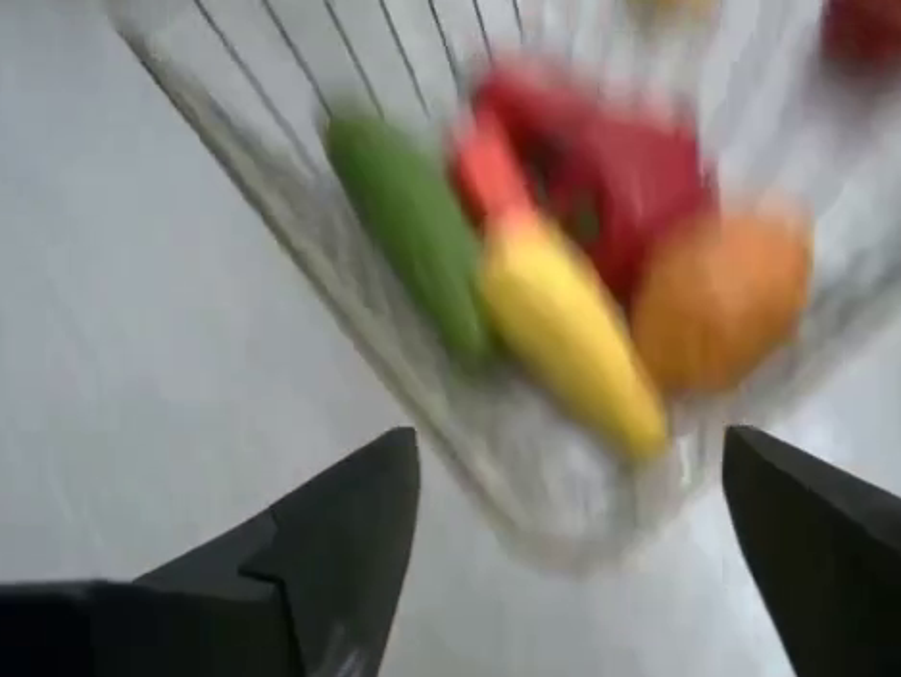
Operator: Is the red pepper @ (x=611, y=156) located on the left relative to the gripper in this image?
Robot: nope
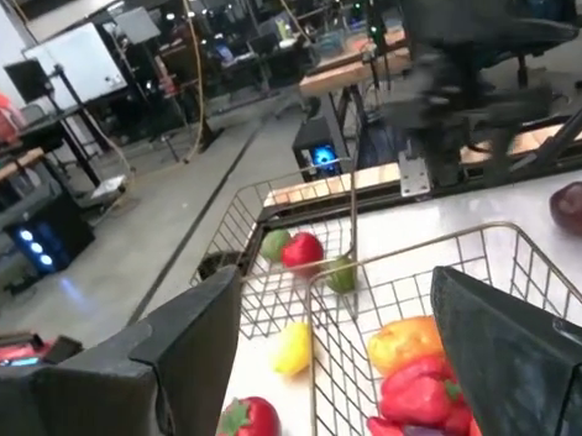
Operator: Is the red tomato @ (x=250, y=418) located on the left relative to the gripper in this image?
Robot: yep
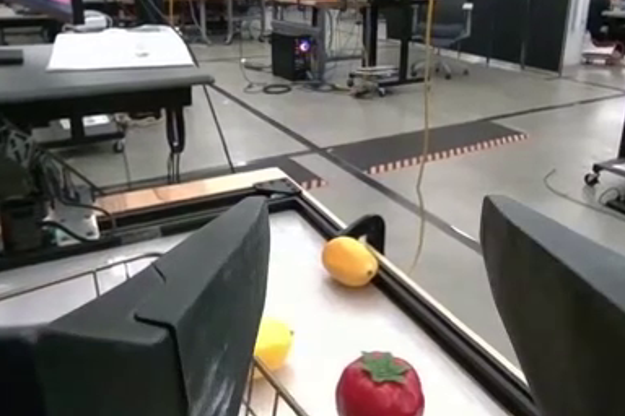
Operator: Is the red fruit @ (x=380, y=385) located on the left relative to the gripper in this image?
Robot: nope
